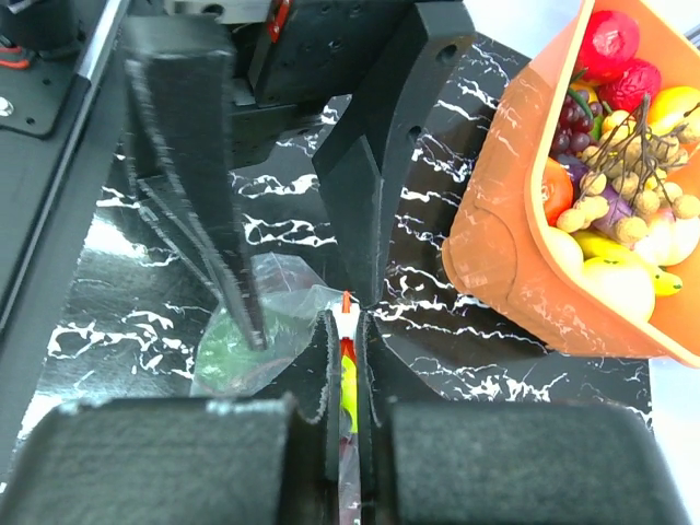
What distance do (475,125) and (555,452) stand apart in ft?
1.95

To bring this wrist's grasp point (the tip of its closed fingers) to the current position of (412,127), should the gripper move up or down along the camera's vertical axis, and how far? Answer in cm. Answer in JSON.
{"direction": "up", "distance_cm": 6.9}

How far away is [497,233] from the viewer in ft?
1.28

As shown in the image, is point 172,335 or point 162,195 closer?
point 162,195

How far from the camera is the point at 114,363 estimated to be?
348 millimetres

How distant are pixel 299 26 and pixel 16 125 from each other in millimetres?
359

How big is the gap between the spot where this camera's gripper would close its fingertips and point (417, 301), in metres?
0.33

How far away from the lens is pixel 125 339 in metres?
0.35

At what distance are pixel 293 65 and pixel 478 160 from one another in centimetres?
42.4

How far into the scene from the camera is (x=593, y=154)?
442mm

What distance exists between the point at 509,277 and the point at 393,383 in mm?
341

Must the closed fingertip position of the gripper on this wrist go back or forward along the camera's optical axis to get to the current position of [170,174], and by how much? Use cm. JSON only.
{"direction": "back", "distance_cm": 2.7}

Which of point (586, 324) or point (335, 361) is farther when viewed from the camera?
point (586, 324)

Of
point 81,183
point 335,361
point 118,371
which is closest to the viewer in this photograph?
point 335,361

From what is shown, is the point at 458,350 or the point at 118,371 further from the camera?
the point at 458,350

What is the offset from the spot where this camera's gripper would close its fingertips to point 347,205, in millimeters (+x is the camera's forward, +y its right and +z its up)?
(37, -1, 46)

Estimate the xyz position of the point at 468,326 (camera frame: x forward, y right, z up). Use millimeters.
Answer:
(491, 131, -68)

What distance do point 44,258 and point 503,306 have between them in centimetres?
43.0

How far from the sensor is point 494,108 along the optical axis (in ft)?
1.94

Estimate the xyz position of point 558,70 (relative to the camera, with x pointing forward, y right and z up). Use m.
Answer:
(0.408, 0.196, 0.189)

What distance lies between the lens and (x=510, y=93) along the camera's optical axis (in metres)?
0.54

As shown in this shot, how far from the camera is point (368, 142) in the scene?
0.529 feet

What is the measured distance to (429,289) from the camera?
0.48 metres

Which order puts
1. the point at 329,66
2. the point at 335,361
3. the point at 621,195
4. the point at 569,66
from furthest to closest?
the point at 621,195 > the point at 569,66 > the point at 329,66 > the point at 335,361

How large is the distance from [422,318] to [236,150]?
0.34 m

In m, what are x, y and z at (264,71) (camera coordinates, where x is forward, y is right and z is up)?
(0.132, -0.028, 0.061)

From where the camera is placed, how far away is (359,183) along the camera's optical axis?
0.17 meters
